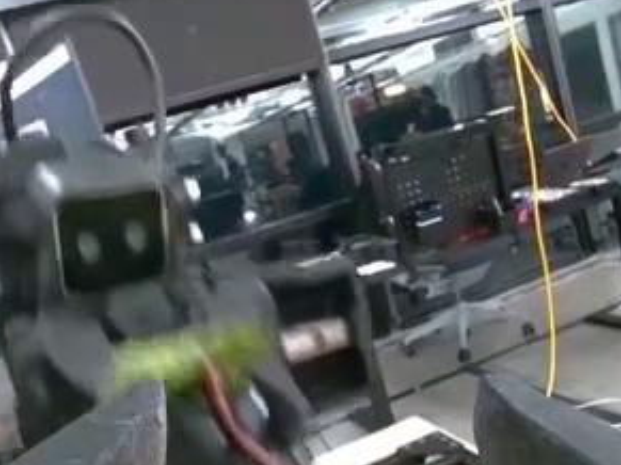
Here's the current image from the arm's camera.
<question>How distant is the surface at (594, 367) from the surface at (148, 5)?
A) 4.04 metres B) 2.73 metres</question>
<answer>B)</answer>
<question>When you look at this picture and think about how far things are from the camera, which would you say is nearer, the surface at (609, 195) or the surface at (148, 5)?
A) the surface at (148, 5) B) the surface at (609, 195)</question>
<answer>B)</answer>
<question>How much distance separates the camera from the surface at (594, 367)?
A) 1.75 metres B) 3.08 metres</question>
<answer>B)</answer>
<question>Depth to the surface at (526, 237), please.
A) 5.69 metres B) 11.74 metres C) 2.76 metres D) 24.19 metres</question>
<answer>C)</answer>
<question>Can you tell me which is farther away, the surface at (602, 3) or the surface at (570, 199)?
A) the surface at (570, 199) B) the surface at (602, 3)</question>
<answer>B)</answer>
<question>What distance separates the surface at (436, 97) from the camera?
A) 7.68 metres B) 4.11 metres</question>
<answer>B)</answer>
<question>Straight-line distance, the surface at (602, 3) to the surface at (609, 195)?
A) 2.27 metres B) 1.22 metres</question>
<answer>A)</answer>
